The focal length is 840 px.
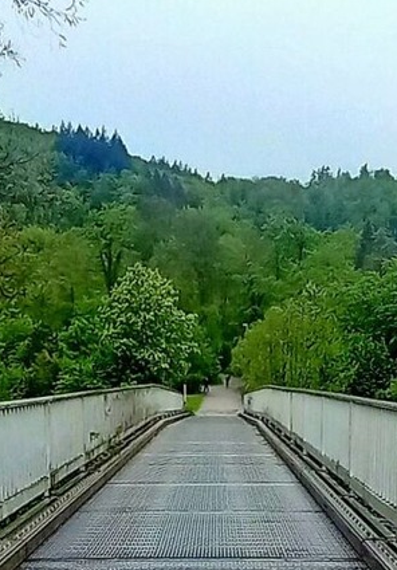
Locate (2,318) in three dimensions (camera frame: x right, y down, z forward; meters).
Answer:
(-5.97, 0.97, 25.67)

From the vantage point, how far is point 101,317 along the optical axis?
32.3m

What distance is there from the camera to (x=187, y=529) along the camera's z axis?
21.2 feet

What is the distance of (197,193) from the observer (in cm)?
7498

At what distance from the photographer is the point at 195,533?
6.30 metres

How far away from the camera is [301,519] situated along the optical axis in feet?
22.5

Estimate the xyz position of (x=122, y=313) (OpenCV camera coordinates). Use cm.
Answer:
(-281, 99, 3130)

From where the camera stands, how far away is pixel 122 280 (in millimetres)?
34139

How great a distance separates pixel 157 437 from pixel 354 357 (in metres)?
10.3

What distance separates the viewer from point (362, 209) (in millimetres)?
75396

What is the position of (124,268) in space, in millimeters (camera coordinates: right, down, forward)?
(-4494, -1041, 50716)

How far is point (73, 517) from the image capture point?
7.04 m

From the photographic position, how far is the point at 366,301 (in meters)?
26.7
